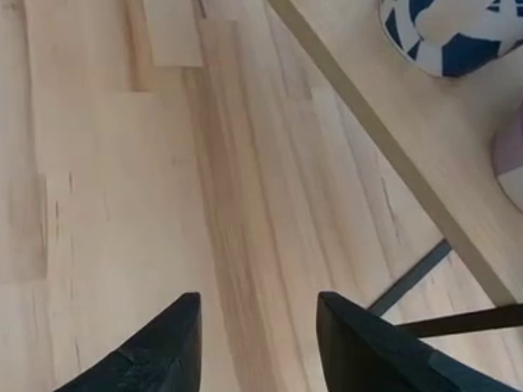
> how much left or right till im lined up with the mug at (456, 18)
4 inches right
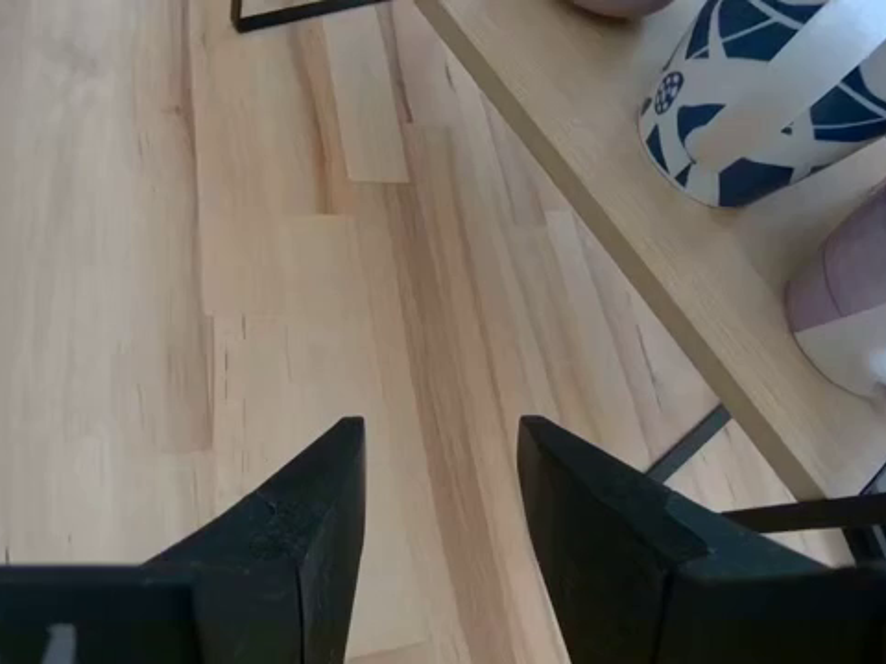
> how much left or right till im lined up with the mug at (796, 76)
4 inches right
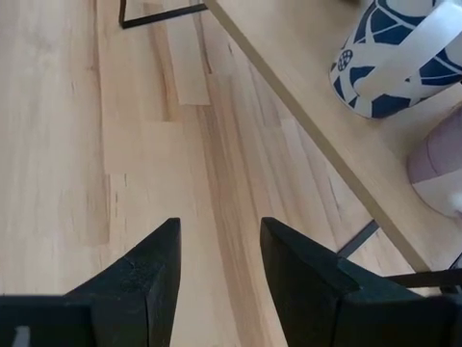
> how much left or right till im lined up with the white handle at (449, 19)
5 inches right
